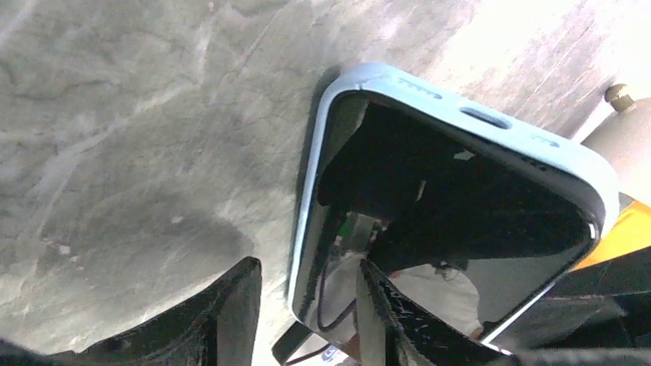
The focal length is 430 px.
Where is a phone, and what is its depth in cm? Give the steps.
Location: (458, 197)
Edge pixels: (304, 181), (551, 283)
Apparent size = √((551 - 304)² + (283 - 181)²) = 267 px
Actual size ≈ 7.7 cm
Distance = focal length · actual size / apparent size = 430 · 7.7 / 267 = 12.4 cm
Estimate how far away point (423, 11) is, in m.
0.12
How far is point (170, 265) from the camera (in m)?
0.12
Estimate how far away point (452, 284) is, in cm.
13.9
